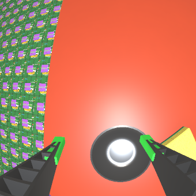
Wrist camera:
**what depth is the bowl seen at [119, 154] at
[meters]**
about 0.228 m

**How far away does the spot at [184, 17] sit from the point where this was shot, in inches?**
about 8.8 in

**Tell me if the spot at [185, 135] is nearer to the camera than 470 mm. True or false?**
true

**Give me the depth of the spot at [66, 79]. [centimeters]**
about 25.7 cm

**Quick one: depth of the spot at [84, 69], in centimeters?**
about 25.2 cm

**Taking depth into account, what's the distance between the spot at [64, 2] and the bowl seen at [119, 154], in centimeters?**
about 37.7 cm

